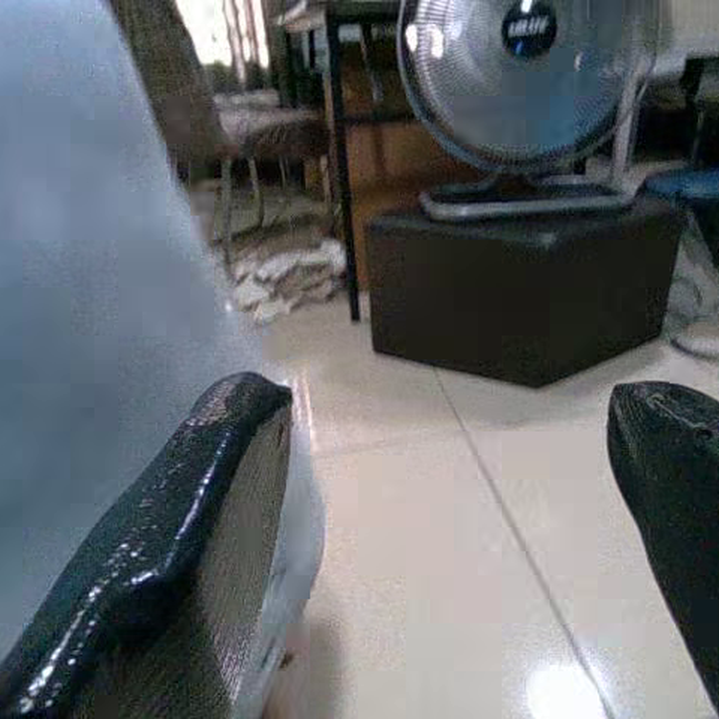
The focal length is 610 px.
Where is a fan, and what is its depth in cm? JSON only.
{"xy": [525, 68], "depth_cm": 98.3}
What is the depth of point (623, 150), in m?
1.224
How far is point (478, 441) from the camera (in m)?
0.963
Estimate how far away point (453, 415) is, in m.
1.021
